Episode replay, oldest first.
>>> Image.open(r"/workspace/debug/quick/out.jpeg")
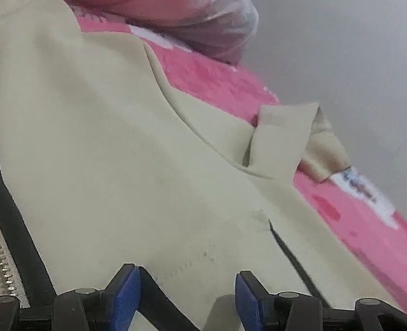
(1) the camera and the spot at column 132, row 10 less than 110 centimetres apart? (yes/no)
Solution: Yes.
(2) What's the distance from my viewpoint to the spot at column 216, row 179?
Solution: Approximately 24.5 centimetres.
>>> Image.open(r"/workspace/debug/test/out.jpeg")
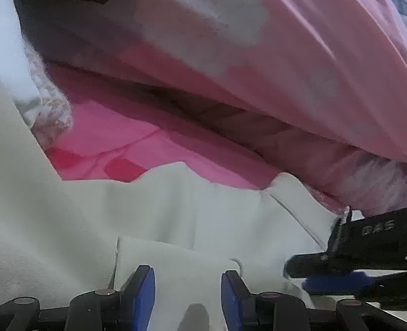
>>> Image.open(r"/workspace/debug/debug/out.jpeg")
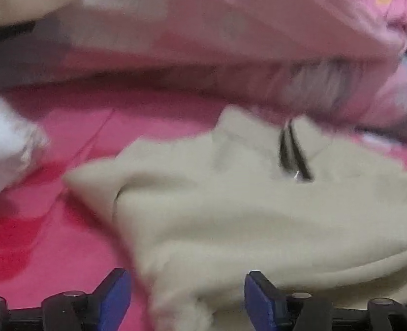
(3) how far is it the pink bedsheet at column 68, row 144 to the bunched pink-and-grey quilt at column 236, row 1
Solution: Approximately 25.2 centimetres.
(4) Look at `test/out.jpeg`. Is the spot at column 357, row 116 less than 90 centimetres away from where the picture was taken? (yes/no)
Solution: Yes.
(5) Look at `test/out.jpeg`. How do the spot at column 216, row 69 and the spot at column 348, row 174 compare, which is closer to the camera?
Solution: The spot at column 216, row 69.
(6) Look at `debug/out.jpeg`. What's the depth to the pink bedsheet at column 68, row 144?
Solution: Approximately 35.6 centimetres.
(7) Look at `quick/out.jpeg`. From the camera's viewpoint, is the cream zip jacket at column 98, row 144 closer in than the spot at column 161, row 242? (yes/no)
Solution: No.
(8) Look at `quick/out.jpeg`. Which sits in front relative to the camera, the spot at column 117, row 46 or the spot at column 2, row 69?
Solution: The spot at column 2, row 69.
